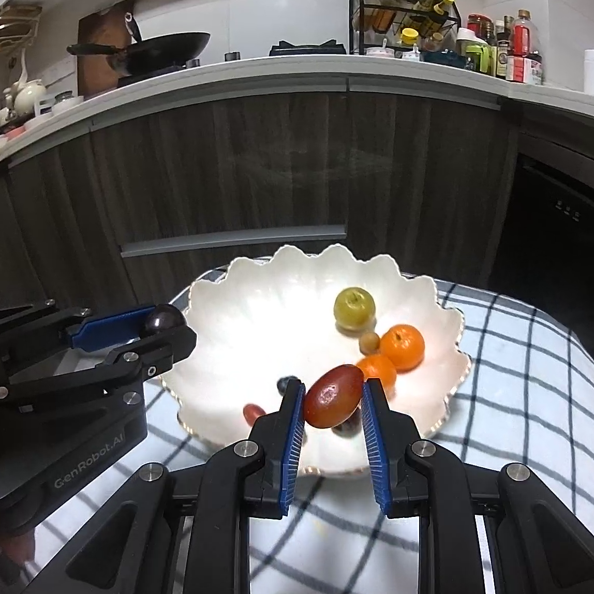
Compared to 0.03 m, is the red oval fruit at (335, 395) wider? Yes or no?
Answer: no
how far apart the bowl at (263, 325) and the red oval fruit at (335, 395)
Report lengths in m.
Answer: 0.265
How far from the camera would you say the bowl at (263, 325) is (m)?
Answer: 0.367
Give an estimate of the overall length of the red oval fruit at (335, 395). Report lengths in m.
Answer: 0.029
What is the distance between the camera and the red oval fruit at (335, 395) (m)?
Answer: 0.115
